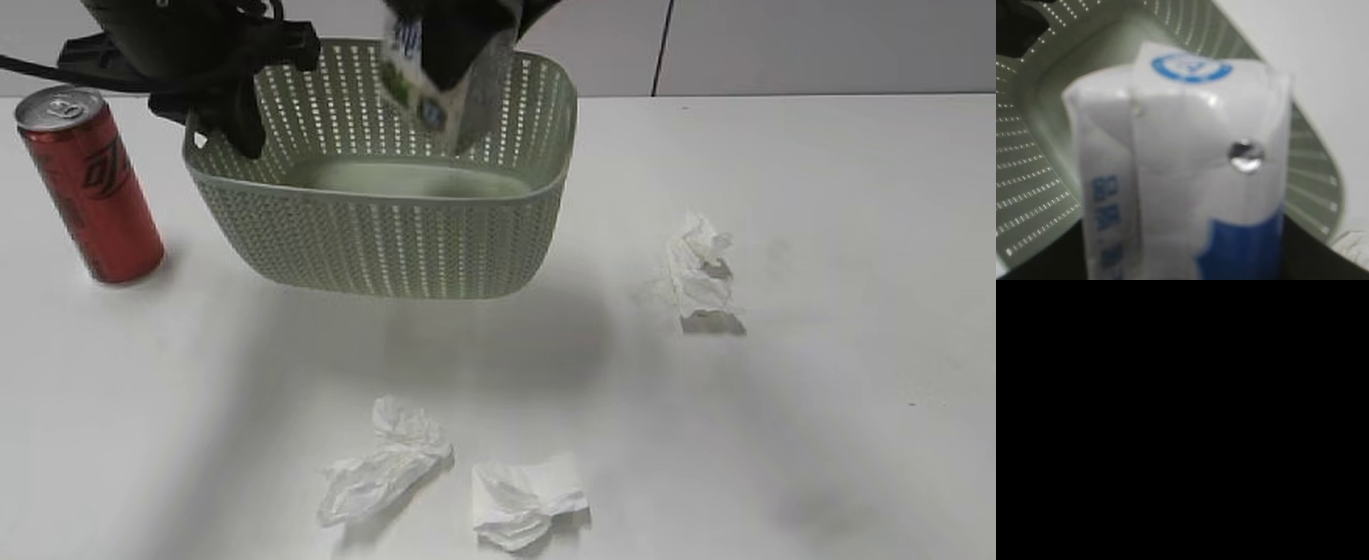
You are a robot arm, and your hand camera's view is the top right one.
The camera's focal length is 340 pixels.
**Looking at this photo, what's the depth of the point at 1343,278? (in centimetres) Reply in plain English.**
The point at 1343,278 lies at roughly 6.3 centimetres from the camera.

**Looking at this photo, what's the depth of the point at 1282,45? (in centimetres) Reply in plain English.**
The point at 1282,45 lies at roughly 34.7 centimetres from the camera.

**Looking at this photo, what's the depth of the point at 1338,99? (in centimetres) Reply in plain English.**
The point at 1338,99 lies at roughly 34.2 centimetres from the camera.

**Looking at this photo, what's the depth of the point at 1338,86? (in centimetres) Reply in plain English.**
The point at 1338,86 lies at roughly 34.3 centimetres from the camera.

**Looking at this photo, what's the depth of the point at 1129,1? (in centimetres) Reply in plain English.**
The point at 1129,1 lies at roughly 25.8 centimetres from the camera.

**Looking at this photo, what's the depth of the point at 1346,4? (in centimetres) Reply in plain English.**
The point at 1346,4 lies at roughly 34.6 centimetres from the camera.

